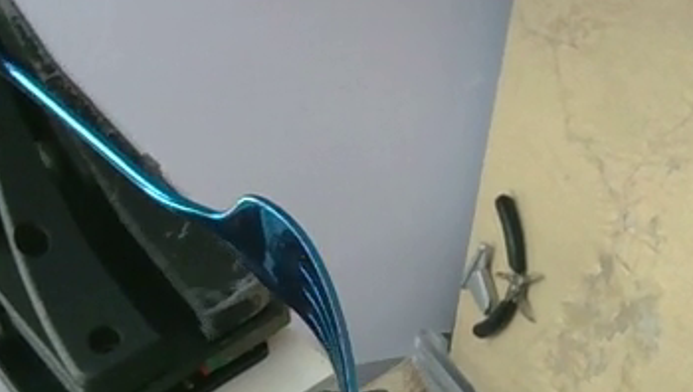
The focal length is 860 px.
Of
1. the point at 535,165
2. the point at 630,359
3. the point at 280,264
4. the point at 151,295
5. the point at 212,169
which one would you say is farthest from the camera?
the point at 212,169

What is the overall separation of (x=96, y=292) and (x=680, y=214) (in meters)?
0.356

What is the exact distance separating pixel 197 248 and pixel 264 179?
1.541 ft

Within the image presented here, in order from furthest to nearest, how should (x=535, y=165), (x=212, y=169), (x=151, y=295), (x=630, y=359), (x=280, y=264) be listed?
(x=212, y=169)
(x=535, y=165)
(x=630, y=359)
(x=151, y=295)
(x=280, y=264)

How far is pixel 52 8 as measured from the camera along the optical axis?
61.3 centimetres

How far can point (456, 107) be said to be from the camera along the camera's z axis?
28.38 inches

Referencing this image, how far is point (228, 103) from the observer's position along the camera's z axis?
66.8 centimetres

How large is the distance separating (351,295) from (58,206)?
1.802ft

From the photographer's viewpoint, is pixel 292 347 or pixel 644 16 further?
pixel 644 16

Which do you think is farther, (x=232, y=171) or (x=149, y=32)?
(x=232, y=171)

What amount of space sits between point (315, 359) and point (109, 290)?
58 mm

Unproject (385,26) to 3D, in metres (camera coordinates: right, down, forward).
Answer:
(0.030, -0.127, 0.681)

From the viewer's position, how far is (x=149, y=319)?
0.710 feet

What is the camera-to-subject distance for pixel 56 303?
21.0cm

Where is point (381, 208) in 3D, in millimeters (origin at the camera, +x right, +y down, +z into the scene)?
(29, 12, 734)

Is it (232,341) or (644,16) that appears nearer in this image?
(232,341)

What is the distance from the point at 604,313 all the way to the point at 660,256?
0.208ft

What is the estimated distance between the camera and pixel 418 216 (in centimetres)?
74.7

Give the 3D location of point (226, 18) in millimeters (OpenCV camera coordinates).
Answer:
(-86, -126, 648)

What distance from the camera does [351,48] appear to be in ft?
2.230

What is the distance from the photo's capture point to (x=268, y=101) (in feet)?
2.221

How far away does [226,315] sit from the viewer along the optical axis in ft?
0.720

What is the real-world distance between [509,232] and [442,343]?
0.588 feet
